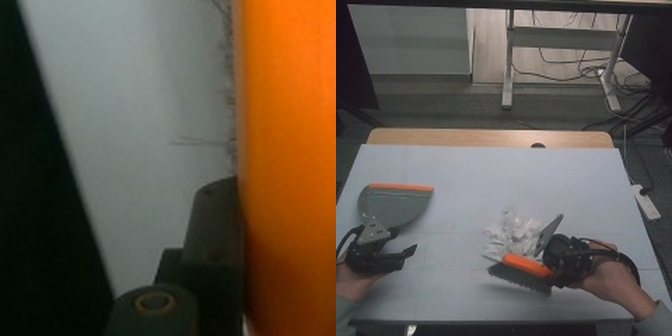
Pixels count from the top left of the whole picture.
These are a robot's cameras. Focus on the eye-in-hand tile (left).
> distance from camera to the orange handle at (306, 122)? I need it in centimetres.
Somewhere near 7.9 cm.
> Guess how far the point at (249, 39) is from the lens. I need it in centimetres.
Somewhere near 8.2 cm.
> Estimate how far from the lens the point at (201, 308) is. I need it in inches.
The point at (201, 308) sits about 3.0 in away.
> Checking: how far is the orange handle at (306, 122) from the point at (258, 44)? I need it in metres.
I'd say 0.014 m.
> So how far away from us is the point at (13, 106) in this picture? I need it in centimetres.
I'd say 20.6 cm.
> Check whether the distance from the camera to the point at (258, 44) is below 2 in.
No
